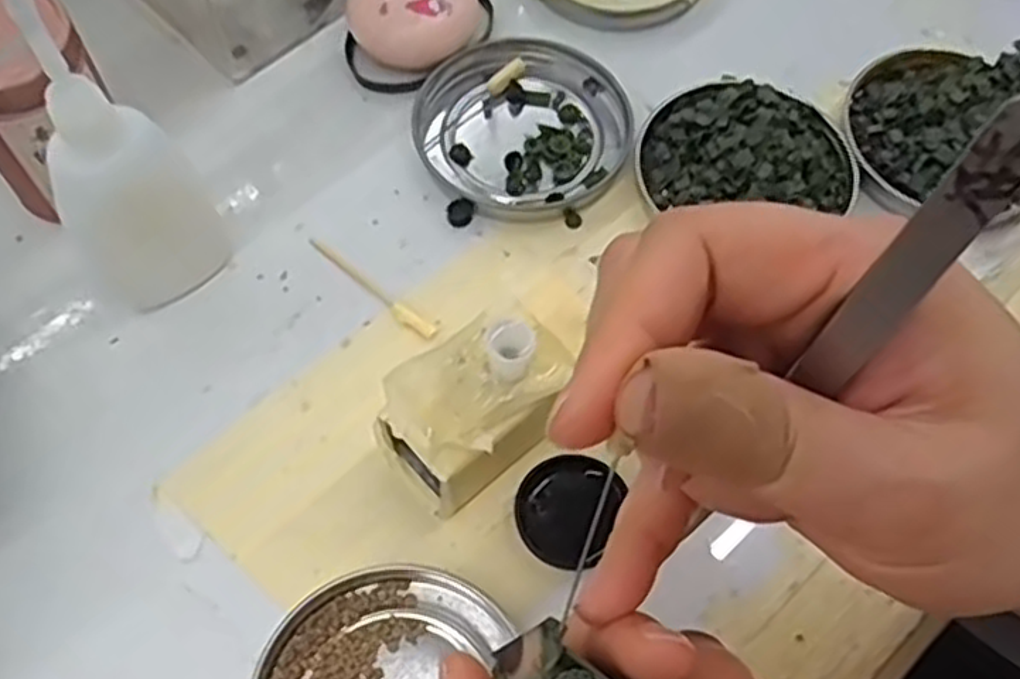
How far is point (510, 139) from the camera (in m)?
0.33
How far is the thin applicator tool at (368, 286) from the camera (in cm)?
31.1
